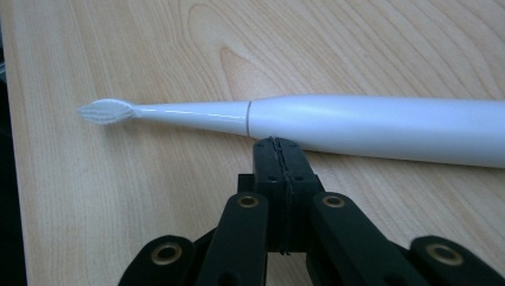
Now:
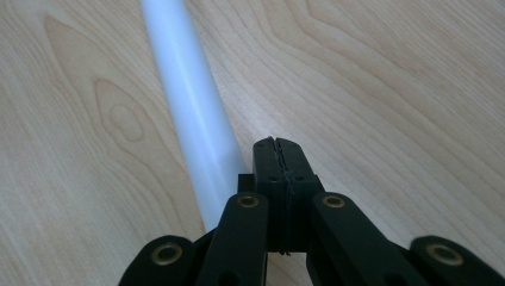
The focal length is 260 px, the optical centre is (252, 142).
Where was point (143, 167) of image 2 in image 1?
hidden
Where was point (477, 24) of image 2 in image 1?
out of view
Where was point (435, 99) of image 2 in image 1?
out of view
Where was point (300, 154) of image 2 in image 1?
on the gripper
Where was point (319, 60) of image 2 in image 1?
out of view
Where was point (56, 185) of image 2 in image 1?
hidden
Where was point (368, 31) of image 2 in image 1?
out of view
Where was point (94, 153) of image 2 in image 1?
hidden
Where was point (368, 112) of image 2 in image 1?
out of view
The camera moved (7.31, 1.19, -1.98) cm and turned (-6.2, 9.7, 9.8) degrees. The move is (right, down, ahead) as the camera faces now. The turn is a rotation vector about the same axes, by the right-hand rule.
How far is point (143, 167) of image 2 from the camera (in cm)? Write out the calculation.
Same point in image 1: hidden, so can't triangulate
Depth ≈ 13.0 cm
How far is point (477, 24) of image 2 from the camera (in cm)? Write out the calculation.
Same point in image 1: out of view, so can't triangulate
Depth ≈ 14.5 cm
